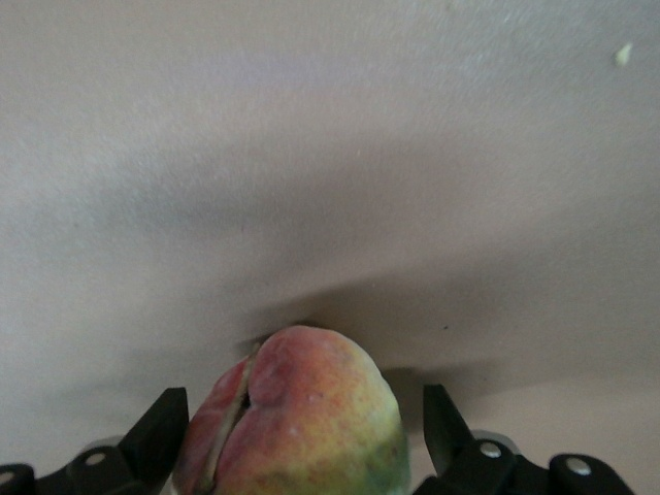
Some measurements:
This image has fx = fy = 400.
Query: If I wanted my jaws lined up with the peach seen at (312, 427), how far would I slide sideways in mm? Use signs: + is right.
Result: 5
